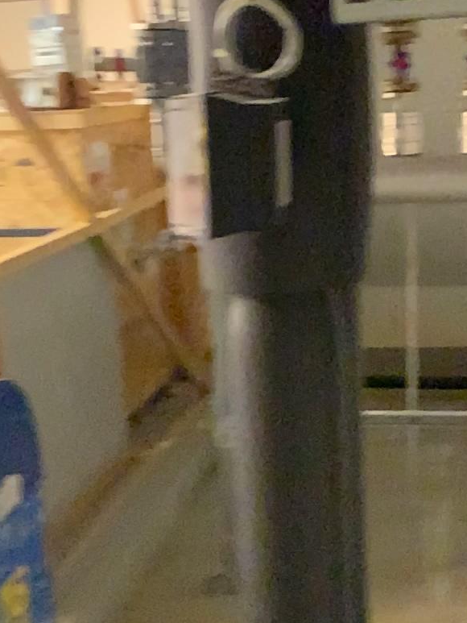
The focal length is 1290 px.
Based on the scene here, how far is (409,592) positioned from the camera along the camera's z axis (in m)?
3.66

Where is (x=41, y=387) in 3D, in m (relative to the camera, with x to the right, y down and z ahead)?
(-0.64, 0.25, 4.34)

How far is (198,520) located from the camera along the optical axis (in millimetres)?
4403

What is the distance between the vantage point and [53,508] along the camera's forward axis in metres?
4.33

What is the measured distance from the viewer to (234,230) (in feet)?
4.94

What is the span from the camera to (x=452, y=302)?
3.66m

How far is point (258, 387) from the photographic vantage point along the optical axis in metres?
1.62

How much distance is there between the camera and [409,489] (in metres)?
3.95

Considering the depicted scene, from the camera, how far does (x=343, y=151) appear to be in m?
1.54

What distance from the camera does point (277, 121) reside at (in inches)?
56.6
